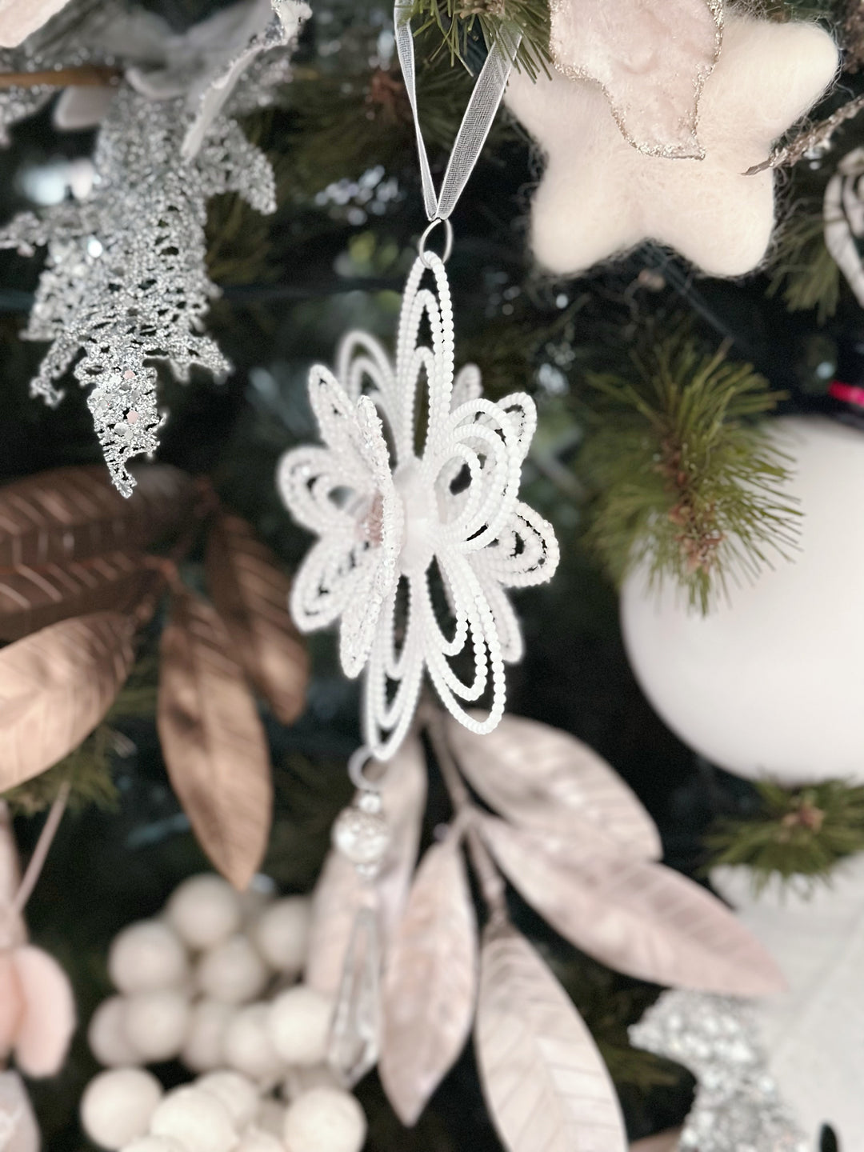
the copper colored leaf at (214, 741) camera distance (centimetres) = 39.3
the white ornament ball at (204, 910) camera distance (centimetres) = 43.1
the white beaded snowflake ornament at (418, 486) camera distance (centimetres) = 33.6
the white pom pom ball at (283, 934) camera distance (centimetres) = 42.8
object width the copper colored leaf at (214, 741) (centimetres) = 2.7
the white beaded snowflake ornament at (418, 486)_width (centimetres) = 6.3
